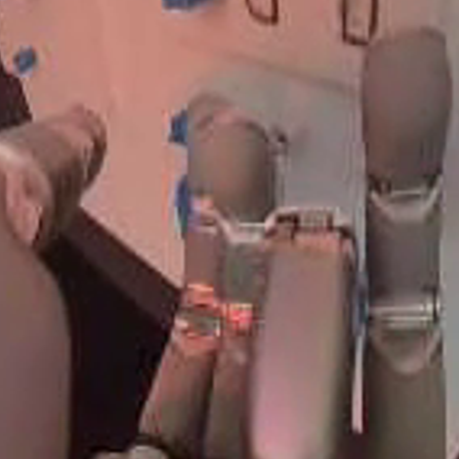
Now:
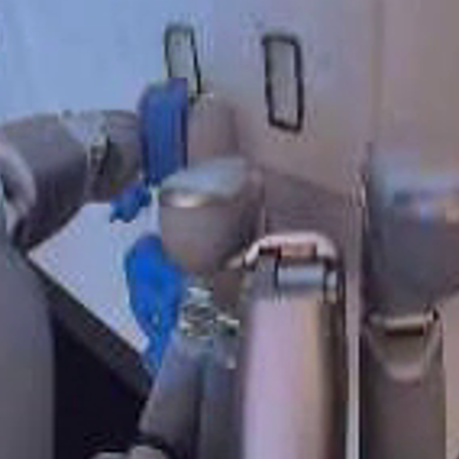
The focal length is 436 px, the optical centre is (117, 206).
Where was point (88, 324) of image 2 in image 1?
[129, 266]
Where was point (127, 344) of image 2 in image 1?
[168, 281]
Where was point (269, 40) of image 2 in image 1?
out of view
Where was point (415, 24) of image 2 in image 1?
out of view
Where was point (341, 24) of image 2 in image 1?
out of view
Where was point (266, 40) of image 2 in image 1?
out of view
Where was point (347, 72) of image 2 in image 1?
out of view
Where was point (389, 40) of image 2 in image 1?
out of view
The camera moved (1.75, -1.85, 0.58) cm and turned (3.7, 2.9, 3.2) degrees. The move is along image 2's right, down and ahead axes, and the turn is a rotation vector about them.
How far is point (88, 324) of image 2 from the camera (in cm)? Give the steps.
In image 1: (129, 266)
Lens distortion: too large to triangulate
Depth by eye ≈ 36.8 cm
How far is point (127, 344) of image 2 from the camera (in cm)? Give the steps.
In image 1: (168, 281)
Lens distortion: too large to triangulate
Depth by eye ≈ 32.3 cm
